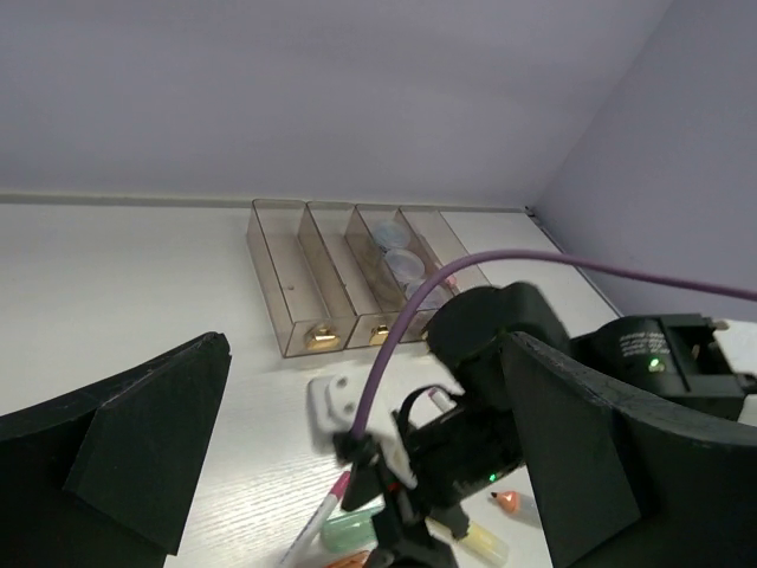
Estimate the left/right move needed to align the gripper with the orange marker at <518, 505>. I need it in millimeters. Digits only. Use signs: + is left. -153
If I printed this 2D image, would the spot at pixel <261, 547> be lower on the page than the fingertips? yes
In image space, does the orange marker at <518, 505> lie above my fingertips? no
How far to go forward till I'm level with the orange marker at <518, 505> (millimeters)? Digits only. 49
